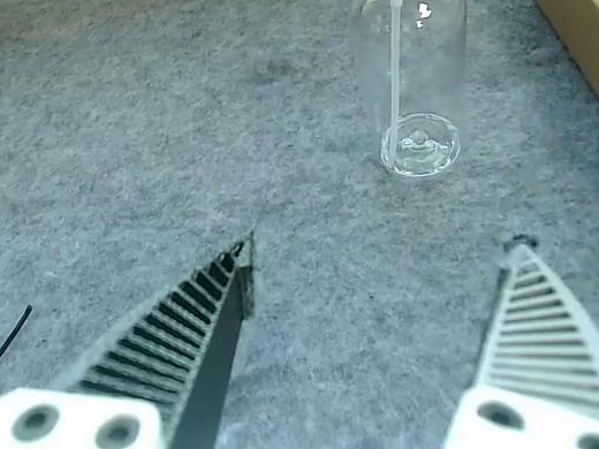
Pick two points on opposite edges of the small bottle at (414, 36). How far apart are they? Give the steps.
True size: about 3.9 cm
Endpoints: (351, 36), (464, 36)
Size in the image = 464 - 351 = 113 px
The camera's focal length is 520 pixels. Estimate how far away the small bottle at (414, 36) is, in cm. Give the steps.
Distance = focal length * true size / size in the image = 520 * 3.9 / 113 = 17.9 cm
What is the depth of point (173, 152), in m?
0.291
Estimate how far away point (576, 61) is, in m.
0.248
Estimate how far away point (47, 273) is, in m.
0.268
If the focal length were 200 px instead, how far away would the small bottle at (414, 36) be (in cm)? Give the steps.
Distance = focal length * true size / size in the image = 200 * 3.9 / 113 = 6.9 cm
